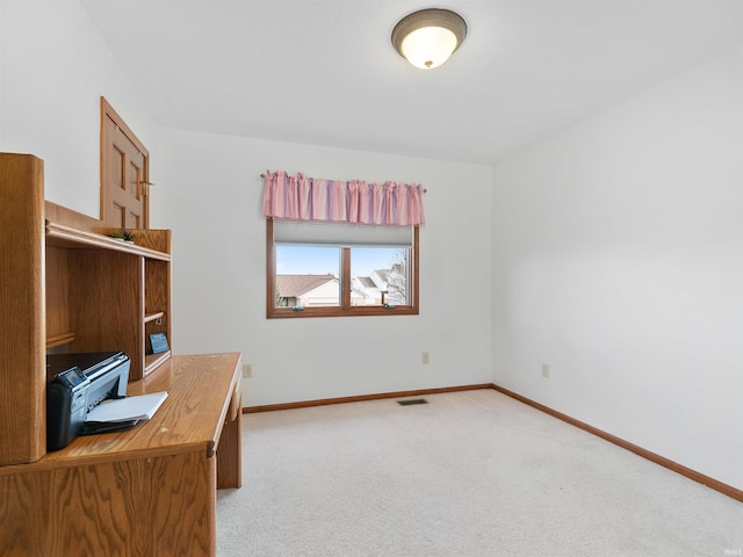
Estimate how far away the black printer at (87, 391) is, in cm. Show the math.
Edge pixels: (57, 354), (57, 450)
Actual size ≈ 26.8 cm
Size in pixels = 450 − 354 = 96 px
Focal length ≈ 350 px
Depth = focal length × actual size / size in pixels = 350 × 26.8 / 96 = 97.7 cm
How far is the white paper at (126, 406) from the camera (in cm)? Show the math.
Edge pixels: (86, 415), (162, 404)
Actual size ≈ 23.9 cm
Size in pixels = √((162 − 86)² + (415 − 404)²) = 77 px
Depth = focal length × actual size / size in pixels = 350 × 23.9 / 77 = 108.6 cm
